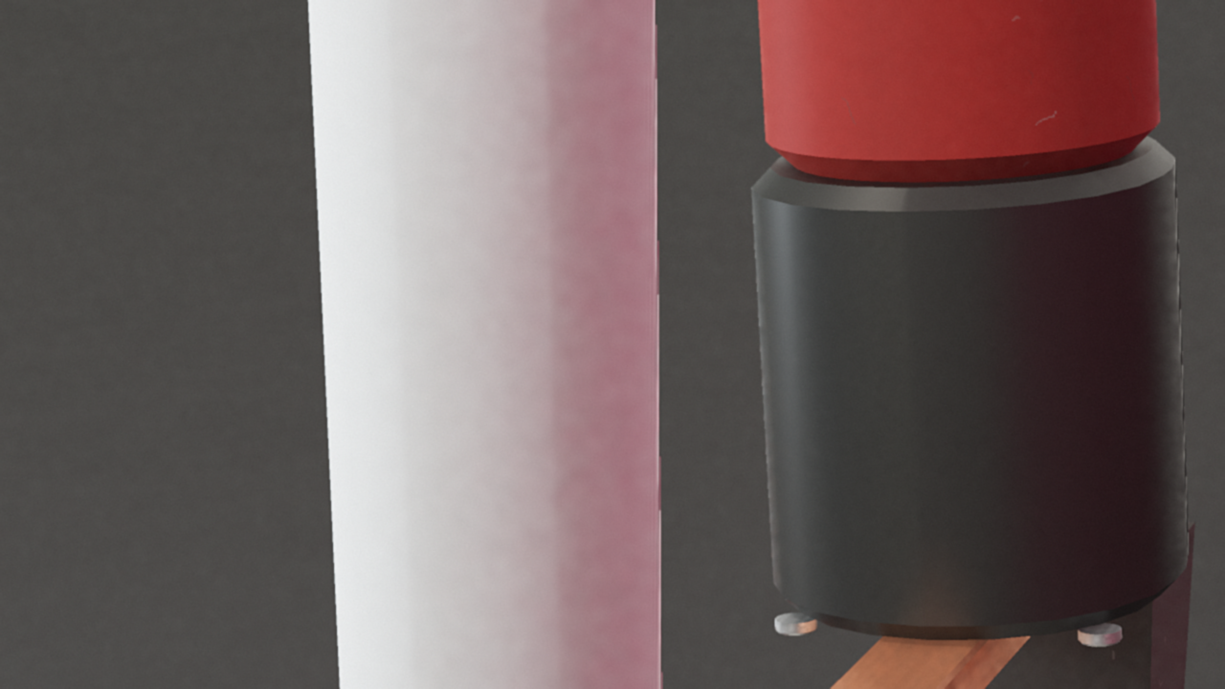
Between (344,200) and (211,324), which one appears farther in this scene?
(211,324)

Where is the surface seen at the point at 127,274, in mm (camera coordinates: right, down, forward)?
(-279, -40, 2243)

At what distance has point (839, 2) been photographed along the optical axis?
440mm

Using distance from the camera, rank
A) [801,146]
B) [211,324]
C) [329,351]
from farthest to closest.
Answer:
[211,324]
[329,351]
[801,146]

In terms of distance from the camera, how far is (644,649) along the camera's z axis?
0.75m

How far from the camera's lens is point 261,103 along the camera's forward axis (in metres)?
2.79

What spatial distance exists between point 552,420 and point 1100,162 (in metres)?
0.28

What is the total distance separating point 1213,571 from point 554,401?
2.919 feet

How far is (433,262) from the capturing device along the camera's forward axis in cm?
70.1

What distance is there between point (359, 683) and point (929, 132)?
1.099ft

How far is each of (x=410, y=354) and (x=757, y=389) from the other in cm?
118.9

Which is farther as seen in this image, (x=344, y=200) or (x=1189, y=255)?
(x=1189, y=255)

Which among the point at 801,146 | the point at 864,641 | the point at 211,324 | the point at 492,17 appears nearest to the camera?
the point at 801,146

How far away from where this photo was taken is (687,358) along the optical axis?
1.97 metres

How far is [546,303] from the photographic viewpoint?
0.70 meters

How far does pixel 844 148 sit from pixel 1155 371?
45 mm

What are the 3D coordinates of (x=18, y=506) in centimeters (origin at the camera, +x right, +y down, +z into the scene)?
(-26.8, 7.3, 176.4)

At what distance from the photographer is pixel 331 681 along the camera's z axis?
149.1cm

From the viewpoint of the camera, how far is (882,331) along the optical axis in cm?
44.2

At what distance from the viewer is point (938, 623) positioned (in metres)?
0.45

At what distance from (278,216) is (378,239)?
1686 mm

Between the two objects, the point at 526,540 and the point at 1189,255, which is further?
the point at 1189,255

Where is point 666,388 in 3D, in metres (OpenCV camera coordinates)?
(0.026, 0.021, 1.908)
